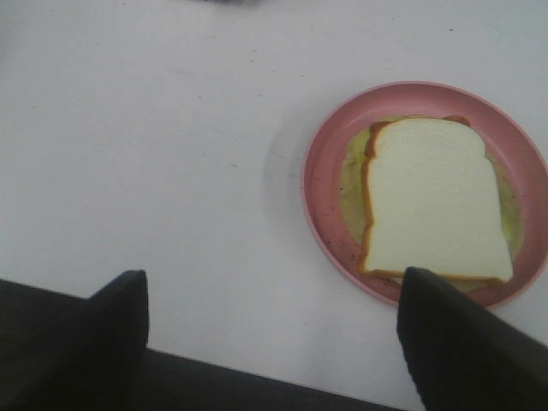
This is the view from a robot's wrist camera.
**What direction, left or right, puts the gripper in line with the pink plate at [509, 143]? Use a full sentence.**
With the gripper as reference, the pink plate at [509, 143] sits to the right.

**Can you tell how far the pink plate at [509, 143] is from the camera? [inches] Use a full sentence.**
The range from the camera to the pink plate at [509, 143] is 15.3 inches.

